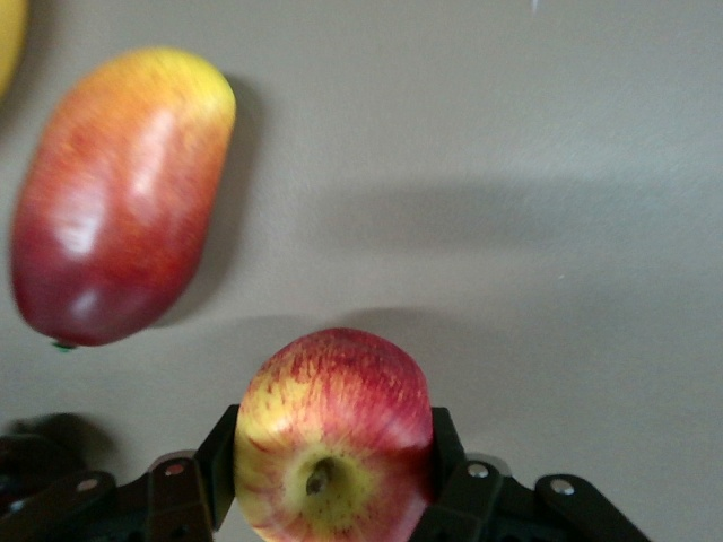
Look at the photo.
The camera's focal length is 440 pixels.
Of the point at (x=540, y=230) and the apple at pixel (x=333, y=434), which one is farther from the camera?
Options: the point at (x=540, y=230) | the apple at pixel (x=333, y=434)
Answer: the point at (x=540, y=230)
